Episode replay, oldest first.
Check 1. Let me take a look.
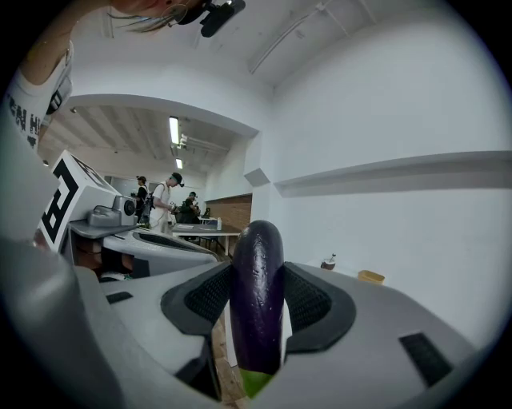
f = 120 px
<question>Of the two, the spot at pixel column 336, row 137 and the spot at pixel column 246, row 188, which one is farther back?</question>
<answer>the spot at pixel column 246, row 188</answer>
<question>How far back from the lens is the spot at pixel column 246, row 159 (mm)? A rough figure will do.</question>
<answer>1644 millimeters</answer>
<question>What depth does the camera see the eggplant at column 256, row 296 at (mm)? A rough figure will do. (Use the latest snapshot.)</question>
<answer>83 millimeters</answer>
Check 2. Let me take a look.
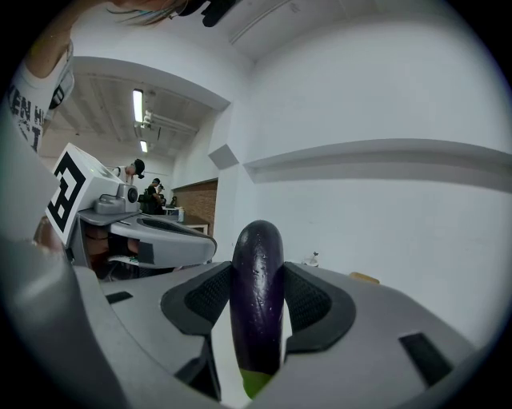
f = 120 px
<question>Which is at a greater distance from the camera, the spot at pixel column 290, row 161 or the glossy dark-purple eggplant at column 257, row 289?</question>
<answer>the spot at pixel column 290, row 161</answer>
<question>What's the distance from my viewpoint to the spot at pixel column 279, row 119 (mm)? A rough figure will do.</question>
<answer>818 millimeters</answer>
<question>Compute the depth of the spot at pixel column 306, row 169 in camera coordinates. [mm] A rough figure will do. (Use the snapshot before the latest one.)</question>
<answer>997 millimeters</answer>
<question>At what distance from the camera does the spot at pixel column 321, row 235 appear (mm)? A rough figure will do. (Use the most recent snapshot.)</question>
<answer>712 millimeters</answer>
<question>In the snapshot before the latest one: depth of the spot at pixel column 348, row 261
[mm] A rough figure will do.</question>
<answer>728 millimeters</answer>
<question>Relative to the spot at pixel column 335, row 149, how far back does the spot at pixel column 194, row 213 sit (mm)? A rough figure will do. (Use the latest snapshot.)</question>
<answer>2078 millimeters</answer>
